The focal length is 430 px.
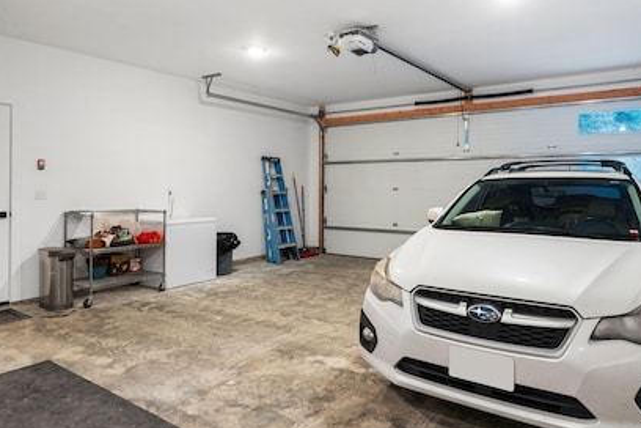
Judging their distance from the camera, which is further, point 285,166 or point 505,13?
point 285,166

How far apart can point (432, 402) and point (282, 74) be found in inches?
191

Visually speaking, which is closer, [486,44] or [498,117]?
[486,44]

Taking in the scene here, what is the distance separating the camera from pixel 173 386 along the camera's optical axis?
9.57 ft

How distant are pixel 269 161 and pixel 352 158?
1.60 metres

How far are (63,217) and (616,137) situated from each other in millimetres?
7186

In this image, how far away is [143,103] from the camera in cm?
590

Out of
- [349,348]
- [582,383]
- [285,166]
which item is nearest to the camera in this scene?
[582,383]

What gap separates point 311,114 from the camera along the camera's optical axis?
8.57 m

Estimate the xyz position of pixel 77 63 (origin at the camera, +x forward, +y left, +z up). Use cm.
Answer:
(521, 292, 183)

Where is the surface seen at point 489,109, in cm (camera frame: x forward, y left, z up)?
(666, -270, 167)

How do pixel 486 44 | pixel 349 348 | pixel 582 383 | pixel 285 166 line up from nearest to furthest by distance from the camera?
pixel 582 383
pixel 349 348
pixel 486 44
pixel 285 166

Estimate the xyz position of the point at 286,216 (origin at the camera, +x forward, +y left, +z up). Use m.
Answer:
(8.05, 0.61, -0.01)

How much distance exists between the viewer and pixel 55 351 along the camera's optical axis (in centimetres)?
354

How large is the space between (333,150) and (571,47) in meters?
4.61

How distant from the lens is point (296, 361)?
10.8 feet

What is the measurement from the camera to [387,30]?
4294 mm

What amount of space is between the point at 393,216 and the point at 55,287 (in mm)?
5186

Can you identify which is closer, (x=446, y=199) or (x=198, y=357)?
(x=198, y=357)

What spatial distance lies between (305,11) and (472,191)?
224cm

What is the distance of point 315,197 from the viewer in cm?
878

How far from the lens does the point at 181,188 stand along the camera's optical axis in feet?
21.3

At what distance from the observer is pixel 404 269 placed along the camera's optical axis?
2.32 meters
